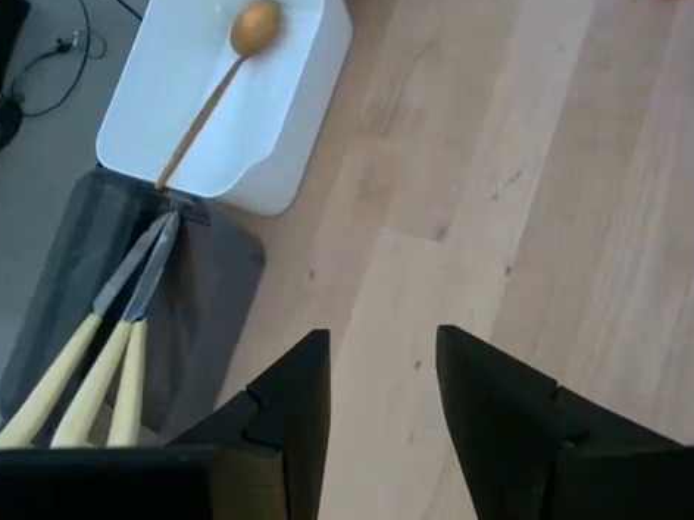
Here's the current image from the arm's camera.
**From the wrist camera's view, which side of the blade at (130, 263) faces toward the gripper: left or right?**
Right.

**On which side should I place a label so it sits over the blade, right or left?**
Left.

